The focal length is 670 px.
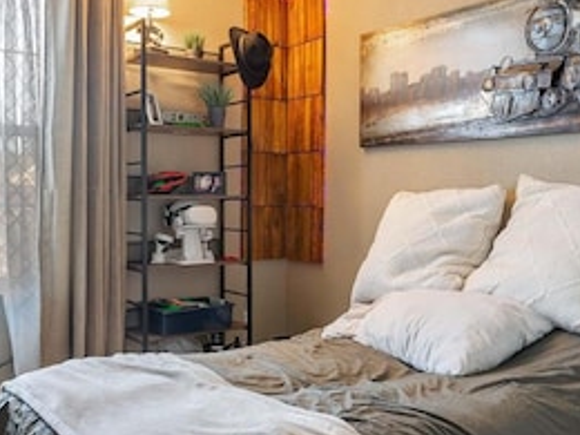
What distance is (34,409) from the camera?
172cm

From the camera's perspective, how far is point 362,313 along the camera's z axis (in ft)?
8.81

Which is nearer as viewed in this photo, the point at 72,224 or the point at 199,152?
the point at 72,224

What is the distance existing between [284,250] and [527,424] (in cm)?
232

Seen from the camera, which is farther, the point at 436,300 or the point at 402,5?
the point at 402,5

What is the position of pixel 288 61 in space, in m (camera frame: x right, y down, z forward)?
(-0.02, -0.91, 3.97)

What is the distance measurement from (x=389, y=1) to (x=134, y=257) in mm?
1800

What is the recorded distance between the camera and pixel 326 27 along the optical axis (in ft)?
12.3

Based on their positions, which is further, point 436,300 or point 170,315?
point 170,315

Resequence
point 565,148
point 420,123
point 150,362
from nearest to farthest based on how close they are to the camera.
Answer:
point 150,362
point 565,148
point 420,123

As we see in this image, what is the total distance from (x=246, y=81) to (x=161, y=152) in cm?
60

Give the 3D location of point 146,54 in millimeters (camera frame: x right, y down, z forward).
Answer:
(-694, -772, 3185)

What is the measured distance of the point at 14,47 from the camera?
2954 millimetres

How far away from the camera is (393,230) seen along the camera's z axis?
2849 mm

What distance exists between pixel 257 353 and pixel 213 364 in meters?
0.23

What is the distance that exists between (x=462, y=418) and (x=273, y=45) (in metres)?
2.63

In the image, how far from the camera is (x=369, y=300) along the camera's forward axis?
2.81 meters

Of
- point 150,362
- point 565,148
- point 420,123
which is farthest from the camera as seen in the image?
point 420,123

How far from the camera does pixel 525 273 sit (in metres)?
2.31

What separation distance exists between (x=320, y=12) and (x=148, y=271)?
1.71 m

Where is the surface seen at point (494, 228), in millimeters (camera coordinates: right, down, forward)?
(785, 48, 2660)

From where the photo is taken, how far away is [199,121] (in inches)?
142

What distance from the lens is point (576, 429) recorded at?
6.05 ft
